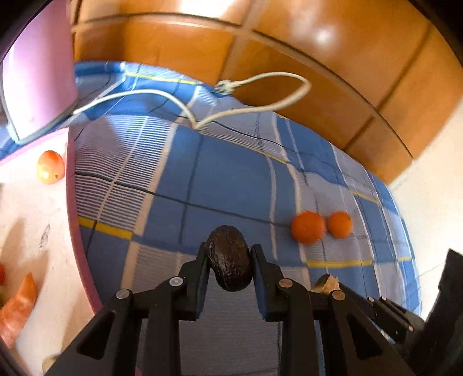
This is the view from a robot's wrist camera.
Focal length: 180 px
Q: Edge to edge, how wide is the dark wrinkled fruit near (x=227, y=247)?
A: 24 mm
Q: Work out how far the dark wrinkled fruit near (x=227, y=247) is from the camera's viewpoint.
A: 101 mm
